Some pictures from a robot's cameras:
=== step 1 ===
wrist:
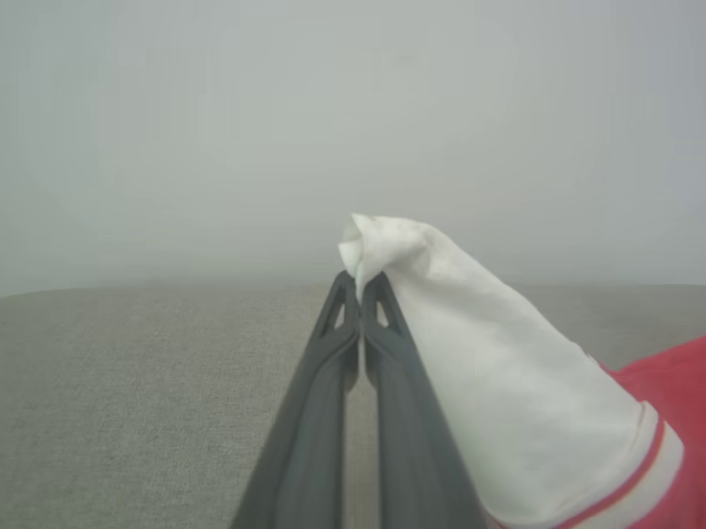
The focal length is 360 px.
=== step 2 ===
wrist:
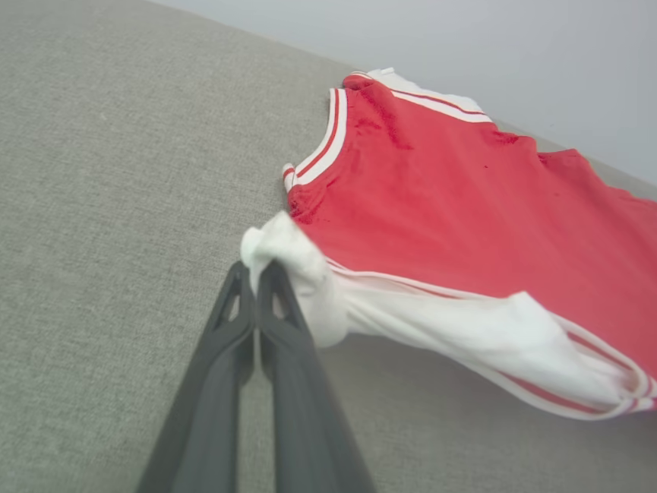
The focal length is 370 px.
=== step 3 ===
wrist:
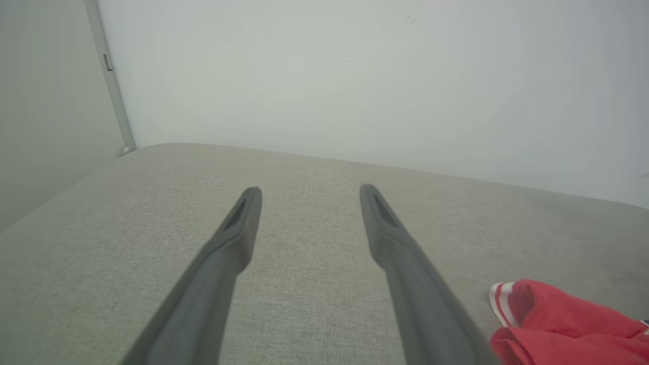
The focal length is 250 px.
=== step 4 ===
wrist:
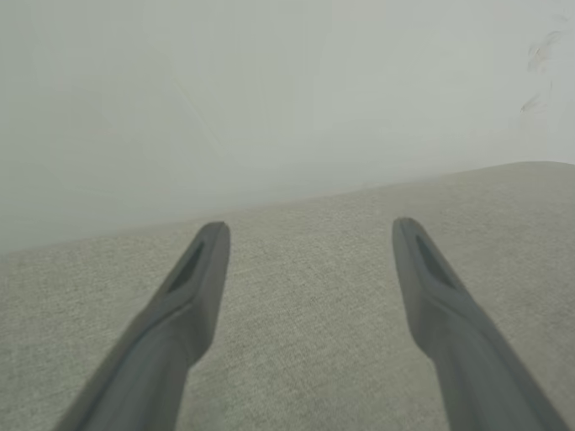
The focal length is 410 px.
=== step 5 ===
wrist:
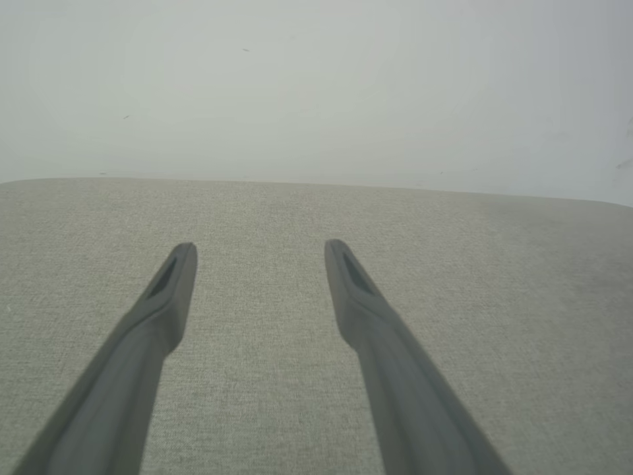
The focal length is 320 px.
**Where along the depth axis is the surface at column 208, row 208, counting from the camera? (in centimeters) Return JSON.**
{"value_cm": 37.4}

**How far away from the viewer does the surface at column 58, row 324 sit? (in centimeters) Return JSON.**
{"value_cm": 21.2}

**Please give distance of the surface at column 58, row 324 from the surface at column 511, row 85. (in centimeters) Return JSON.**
{"value_cm": 76.0}

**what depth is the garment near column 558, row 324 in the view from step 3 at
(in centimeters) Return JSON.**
{"value_cm": 19.2}

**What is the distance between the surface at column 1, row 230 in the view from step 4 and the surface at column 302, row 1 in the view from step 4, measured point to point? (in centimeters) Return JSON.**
{"value_cm": 35.5}

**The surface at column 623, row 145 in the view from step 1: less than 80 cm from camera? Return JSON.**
{"value": true}

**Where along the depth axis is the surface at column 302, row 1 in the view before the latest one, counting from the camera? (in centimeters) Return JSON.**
{"value_cm": 41.5}

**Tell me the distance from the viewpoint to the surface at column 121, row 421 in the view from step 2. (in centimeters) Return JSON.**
{"value_cm": 14.4}

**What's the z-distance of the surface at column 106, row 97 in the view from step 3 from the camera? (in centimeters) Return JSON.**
{"value_cm": 58.3}

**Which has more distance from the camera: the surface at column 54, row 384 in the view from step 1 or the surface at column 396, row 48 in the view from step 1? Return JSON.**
{"value": "surface at column 396, row 48 in the view from step 1"}

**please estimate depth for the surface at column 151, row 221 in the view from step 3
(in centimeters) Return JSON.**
{"value_cm": 27.6}

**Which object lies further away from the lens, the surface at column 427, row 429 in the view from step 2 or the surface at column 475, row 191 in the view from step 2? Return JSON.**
{"value": "surface at column 475, row 191 in the view from step 2"}

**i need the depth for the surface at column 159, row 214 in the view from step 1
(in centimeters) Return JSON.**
{"value_cm": 54.4}

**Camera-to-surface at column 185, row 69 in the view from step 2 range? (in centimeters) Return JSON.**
{"value_cm": 30.6}

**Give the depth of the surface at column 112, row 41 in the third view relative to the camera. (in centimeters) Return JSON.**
{"value_cm": 55.6}

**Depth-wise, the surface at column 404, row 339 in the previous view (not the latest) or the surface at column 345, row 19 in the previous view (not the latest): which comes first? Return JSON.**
{"value": "surface at column 404, row 339 in the previous view (not the latest)"}

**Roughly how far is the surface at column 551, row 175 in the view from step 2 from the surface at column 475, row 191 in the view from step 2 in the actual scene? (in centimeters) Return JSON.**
{"value_cm": 13.0}

